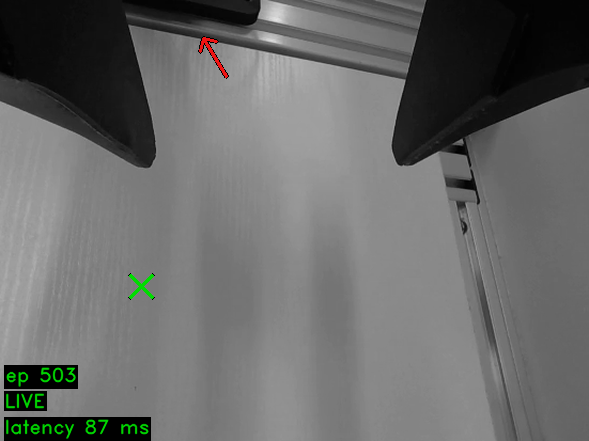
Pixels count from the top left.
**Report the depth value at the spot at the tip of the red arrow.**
In camera coordinates, the spot at the tip of the red arrow has a depth of 25.5cm.

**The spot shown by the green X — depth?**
From the look of it, the spot shown by the green X is 19.2cm from the camera.

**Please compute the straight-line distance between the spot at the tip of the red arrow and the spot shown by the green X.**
The segment joining the spot at the tip of the red arrow and the spot shown by the green X has a length of 15.8cm.

